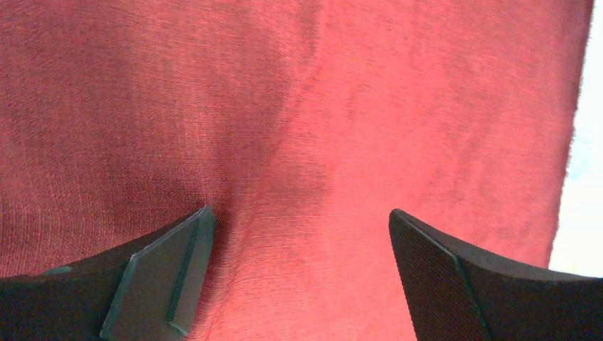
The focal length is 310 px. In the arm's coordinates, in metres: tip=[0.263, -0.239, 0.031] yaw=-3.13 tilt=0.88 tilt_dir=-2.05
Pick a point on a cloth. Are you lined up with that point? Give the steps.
Cloth: pixel (342, 106)
Where the gripper would land if lowered vertically: (278, 203)
Gap right in the image ≈ 0.043 m
Gap up in the image ≈ 0.055 m
Image right, in the arm's axes = (cos(yaw), sin(yaw)) = (cos(-3.13), sin(-3.13)) = (-1.000, -0.012)
Image up, in the arm's axes = (-sin(yaw), cos(yaw)) = (0.012, -1.000)
Move = gap right · image right + gap up · image up = 0.043 · (-1.000, -0.012) + 0.055 · (0.012, -1.000) = (-0.042, -0.056) m
Goal = tip + move = (0.263, -0.239) + (-0.042, -0.056) = (0.221, -0.295) m
Length of the move = √((-0.042)² + (-0.056)²) = 0.070 m
Lined up (within 0.02 m)? 0.070 ≥ 0.02, so no
